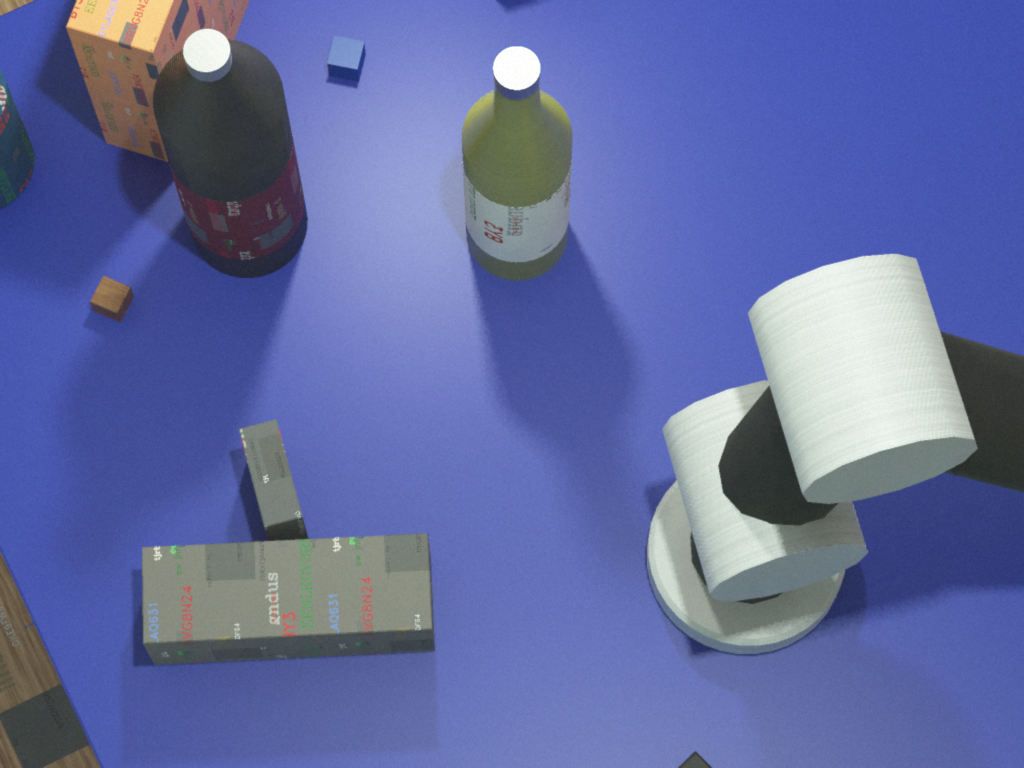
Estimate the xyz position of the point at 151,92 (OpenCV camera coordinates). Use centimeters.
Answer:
(-25.4, -20.6, 209.3)

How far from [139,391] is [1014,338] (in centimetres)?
64.2

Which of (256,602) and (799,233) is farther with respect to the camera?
(799,233)

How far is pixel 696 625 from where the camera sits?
2.078 m

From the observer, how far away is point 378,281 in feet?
7.191

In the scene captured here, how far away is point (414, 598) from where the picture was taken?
2047 millimetres

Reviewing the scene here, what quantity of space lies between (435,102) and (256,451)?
32.8 cm

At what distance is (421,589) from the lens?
2.049 meters

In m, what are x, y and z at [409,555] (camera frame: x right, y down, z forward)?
(-0.071, 0.119, 2.056)

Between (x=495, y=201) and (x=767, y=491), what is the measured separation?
32.2cm

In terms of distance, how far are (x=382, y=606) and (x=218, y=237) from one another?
293 millimetres

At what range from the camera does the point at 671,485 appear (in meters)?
2.144

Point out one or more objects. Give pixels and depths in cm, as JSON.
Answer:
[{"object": "box", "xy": [273, 482], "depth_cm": 206.9}, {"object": "cube", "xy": [112, 299], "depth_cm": 216.4}]

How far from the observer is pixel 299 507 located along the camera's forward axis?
2.063m

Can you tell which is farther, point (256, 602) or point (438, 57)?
point (438, 57)

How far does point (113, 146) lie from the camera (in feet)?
7.300

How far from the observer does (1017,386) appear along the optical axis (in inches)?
70.82
